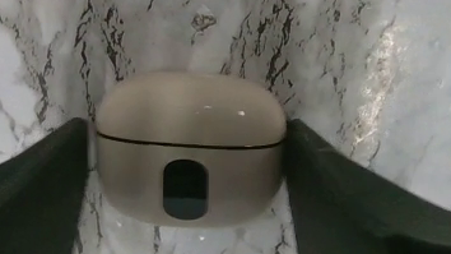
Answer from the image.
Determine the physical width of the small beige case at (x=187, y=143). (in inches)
My estimate is 2.0 inches.
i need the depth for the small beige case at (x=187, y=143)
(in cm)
Close to 13.0 centimetres.
